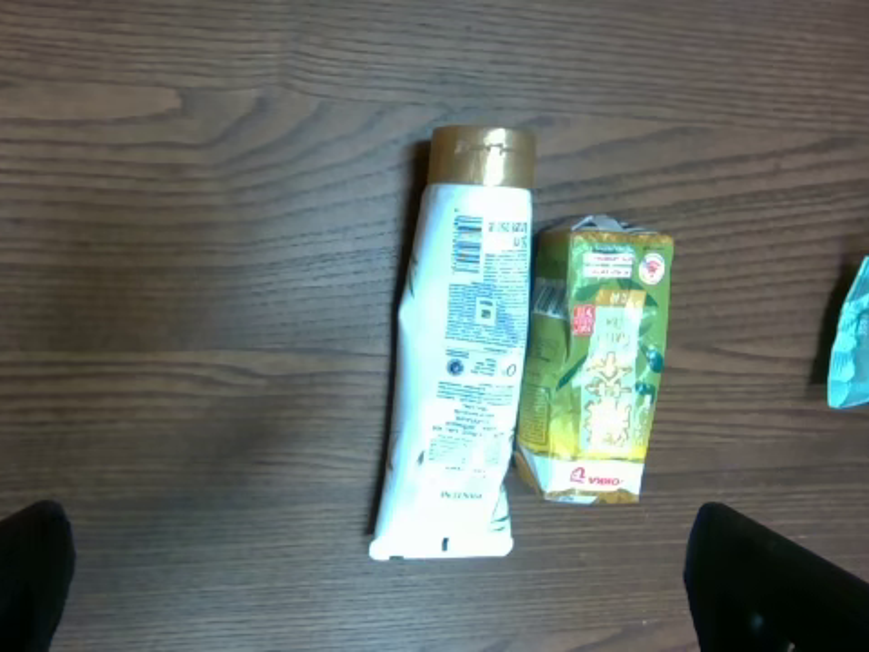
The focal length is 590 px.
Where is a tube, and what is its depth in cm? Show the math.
Pixel: (442, 518)
Edges: (440, 556), (471, 128)
Size in pixels = √((471 − 440)² + (556 − 128)²) = 429 px
Real size ≈ 20.4 cm
Distance from the camera = focal length × real size / size in pixels = 590 × 20.4 / 429 = 28.1 cm
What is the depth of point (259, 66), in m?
0.275
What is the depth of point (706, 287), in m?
0.323
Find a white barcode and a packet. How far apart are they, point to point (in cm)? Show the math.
White barcode: at (466, 241), depth ≈ 25.9 cm
Packet: at (594, 363), depth ≈ 26.0 cm
Gap across the image ≈ 7.8 cm
Depth gap = 26.0 − 25.9 = 0.1 cm
Total distance = √(gap across the image² + depth gap²) = √(7.8² + 0.1²) = 7.8 cm
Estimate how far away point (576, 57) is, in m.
0.300
